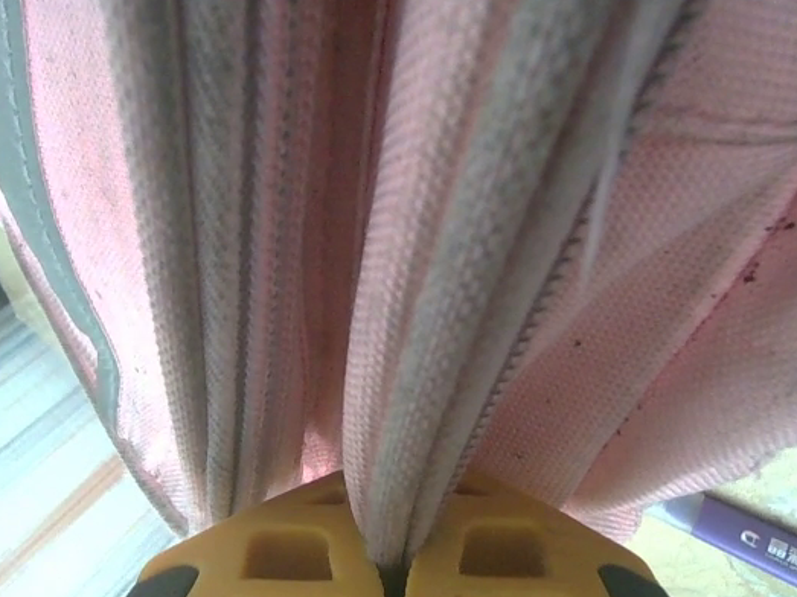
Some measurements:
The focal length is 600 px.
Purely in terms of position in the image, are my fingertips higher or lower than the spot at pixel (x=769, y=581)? higher
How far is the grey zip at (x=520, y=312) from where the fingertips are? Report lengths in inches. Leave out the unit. 1.9
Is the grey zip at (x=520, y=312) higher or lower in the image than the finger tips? higher
